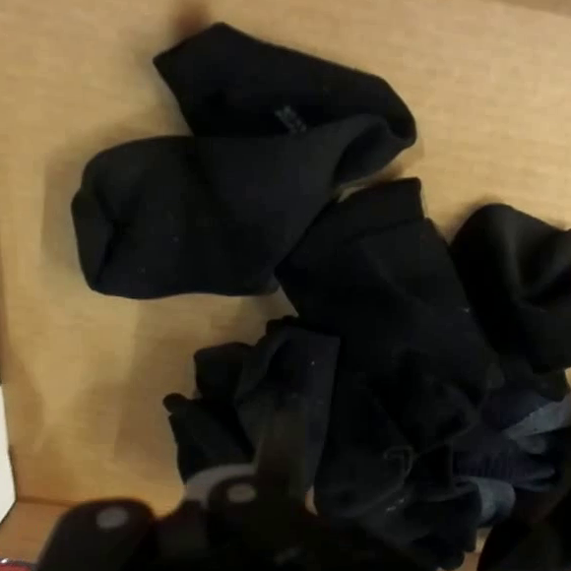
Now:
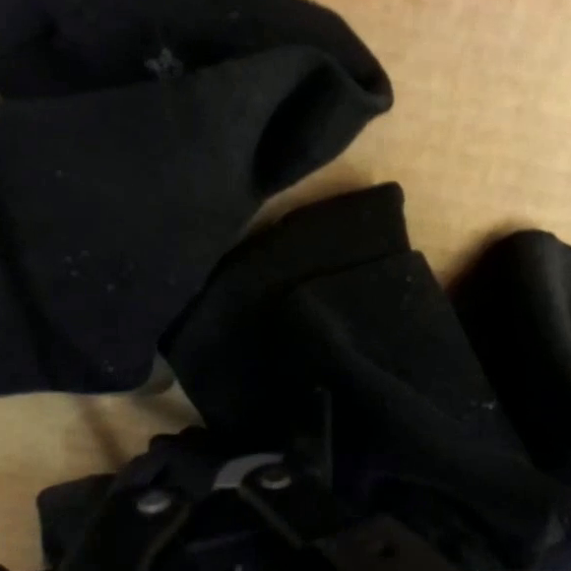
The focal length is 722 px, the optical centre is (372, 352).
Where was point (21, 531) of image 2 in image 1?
[180, 374]
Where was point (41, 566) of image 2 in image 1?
[195, 395]
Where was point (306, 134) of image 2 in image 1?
[366, 156]
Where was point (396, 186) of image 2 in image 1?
[417, 179]
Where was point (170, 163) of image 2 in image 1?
[289, 173]
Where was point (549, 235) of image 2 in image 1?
[508, 207]
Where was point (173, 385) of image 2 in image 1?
[278, 290]
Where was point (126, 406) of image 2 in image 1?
[249, 302]
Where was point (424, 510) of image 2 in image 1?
[427, 367]
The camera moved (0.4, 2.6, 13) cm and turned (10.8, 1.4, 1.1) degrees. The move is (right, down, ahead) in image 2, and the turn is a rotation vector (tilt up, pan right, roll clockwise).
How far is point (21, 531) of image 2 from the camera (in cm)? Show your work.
Same point in image 1: (180, 374)
Lens distortion: small
Without the rotation = (180, 374) rotated by (-10.8, -1.4, -1.1) degrees = (158, 517)
Shift in x = 158 - 21 = 137 px
Pixels from centre = 158 - 372 = -214 px
Depth = (focal length * move right - pixels from centre * move ahead) / shift = (722 * 0.4 - (-214) * 13) / 137 = (288.8 - (-2782)) / 137 = 3070.8 / 137 = 22.4 cm
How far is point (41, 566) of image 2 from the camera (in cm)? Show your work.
Same point in image 1: (195, 395)
Lens distortion: small
Without the rotation = (195, 395) rotated by (-10.8, -1.4, -1.1) degrees = (173, 539)
Shift in x = 173 - 41 = 132 px
Pixels from centre = 173 - 372 = -199 px
Depth = (focal length * move right - pixels from centre * move ahead) / shift = (722 * 0.4 - (-199) * 13) / 132 = (288.8 - (-2587)) / 132 = 2875.8 / 132 = 21.8 cm
